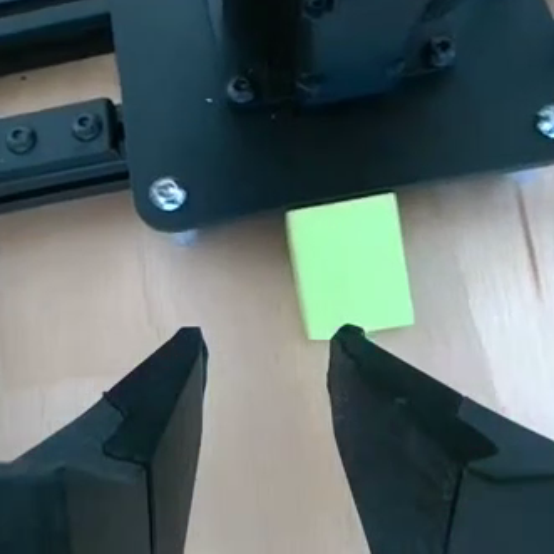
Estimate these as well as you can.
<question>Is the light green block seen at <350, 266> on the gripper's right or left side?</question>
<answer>right</answer>
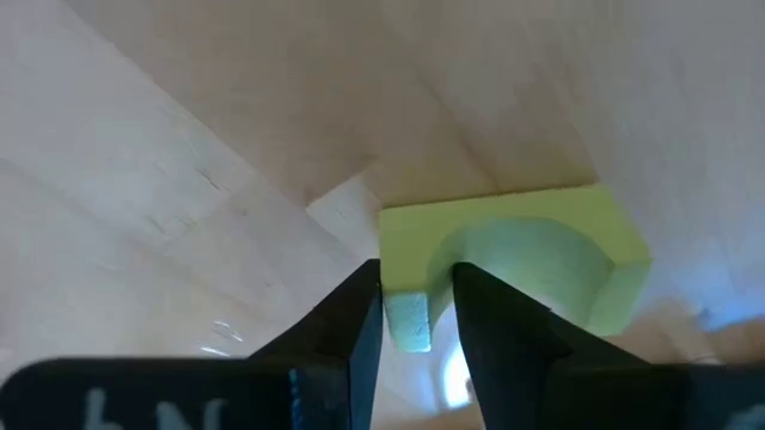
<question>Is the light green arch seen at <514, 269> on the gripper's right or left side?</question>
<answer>right</answer>
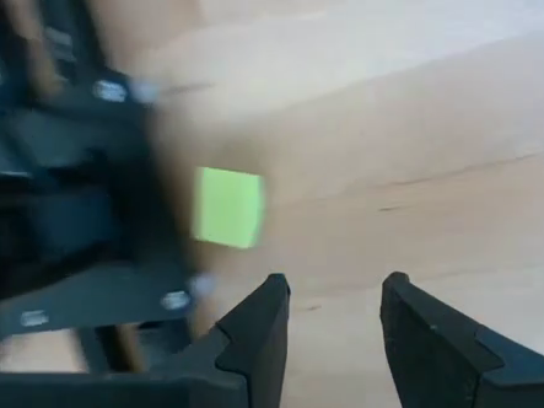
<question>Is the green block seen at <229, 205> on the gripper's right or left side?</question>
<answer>left</answer>
